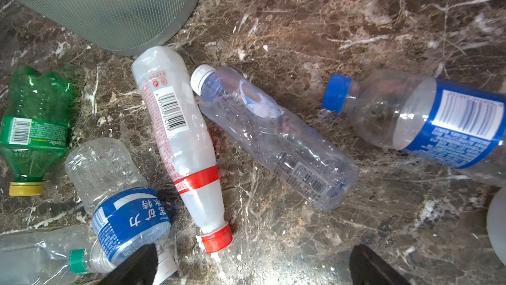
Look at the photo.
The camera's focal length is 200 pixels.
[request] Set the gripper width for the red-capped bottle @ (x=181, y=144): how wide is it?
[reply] 0.051 m
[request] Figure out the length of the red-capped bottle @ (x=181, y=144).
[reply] 0.203 m
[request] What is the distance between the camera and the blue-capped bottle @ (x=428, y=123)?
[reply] 0.137 m
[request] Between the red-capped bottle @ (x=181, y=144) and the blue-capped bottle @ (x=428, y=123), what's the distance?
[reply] 0.199 m
